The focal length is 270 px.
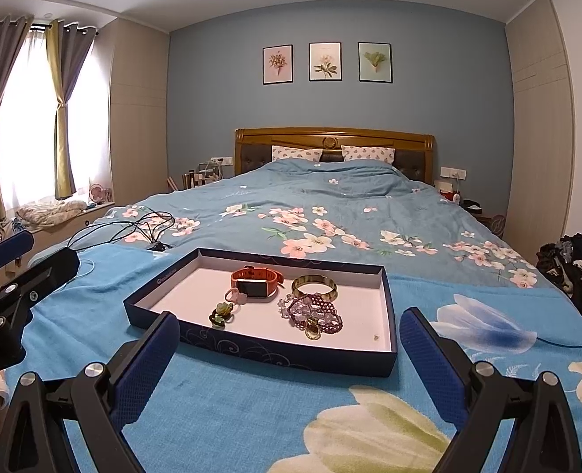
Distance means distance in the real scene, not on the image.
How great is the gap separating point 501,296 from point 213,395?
42.1 cm

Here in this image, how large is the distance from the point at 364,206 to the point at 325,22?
196.9 cm

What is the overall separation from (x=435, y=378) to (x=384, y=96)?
8.084 ft

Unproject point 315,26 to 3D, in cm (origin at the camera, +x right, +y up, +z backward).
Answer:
(23.1, 195.5, -197.8)

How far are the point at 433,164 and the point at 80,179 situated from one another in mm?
3321

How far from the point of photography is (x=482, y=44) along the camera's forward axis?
1.564 meters

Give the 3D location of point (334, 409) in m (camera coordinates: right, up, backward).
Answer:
(0.035, -0.140, -0.188)

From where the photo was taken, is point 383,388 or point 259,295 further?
point 259,295

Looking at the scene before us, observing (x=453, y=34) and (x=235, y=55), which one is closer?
(x=453, y=34)

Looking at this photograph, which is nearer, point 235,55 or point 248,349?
point 248,349

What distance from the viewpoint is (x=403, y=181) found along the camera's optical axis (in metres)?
1.795

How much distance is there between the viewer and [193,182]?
251.0cm

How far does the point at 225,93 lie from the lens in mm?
2419

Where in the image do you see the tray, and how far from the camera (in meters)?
(286,353), 0.230 meters

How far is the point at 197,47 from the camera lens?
2316 mm

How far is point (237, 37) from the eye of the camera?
7.179ft

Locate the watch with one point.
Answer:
(255, 280)

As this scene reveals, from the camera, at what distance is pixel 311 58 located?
210.1cm

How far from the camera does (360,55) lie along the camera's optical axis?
1.977m
